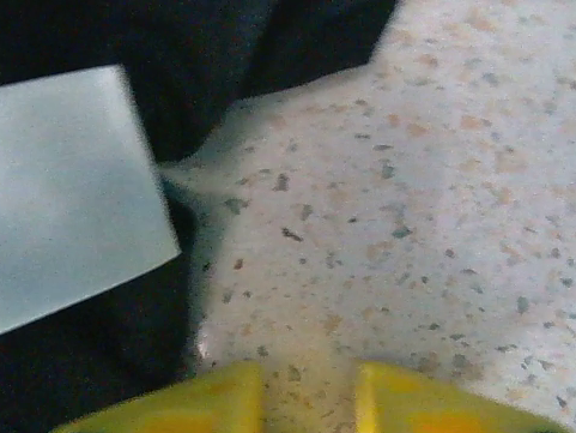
In this image, the depth of the white label at (23,206) is roughly 0.062 meters.
Measured from the camera, the point at (4,293) is 0.064 meters away.
The point at (152,245) has a depth from the camera of 0.073 meters.
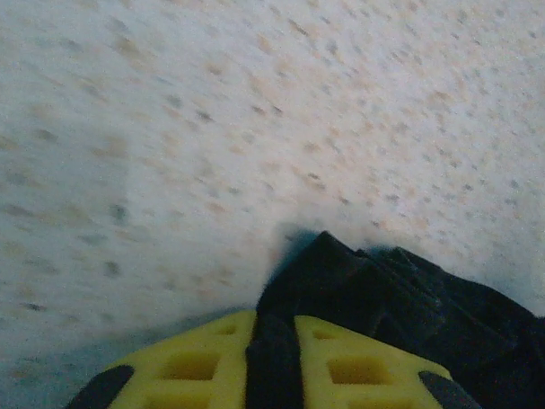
In this image, the depth of the point at (289,55) is roughly 0.094 meters.
Measured from the camera, the point at (329,157) is 0.104 meters away.
The black t-shirt at (388,295) has a depth from the camera of 0.106 meters.
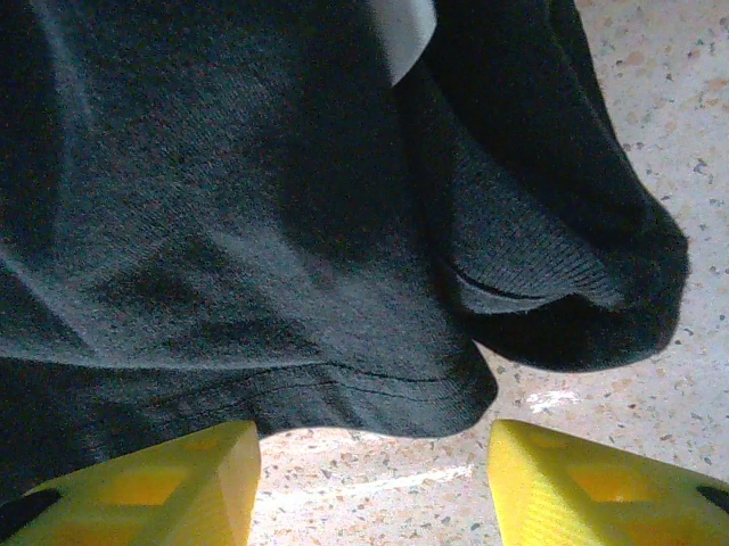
In this image, the depth of the point at (629,369) is roughly 0.128 meters.
Measured from the camera, the point at (556,477) is 0.066 meters away.
The point at (485,354) has a depth from the camera of 0.132 meters.
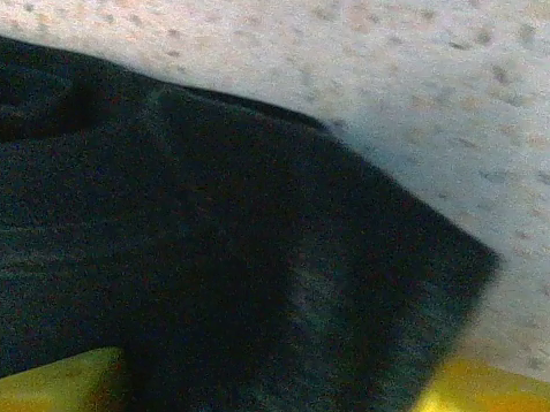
In this image, the depth of the shirt at (171,221) is roughly 0.092 meters.
Measured from the camera, the point at (345,346) is 0.077 meters away.
The point at (46,387) has a depth from the camera of 0.071 meters.
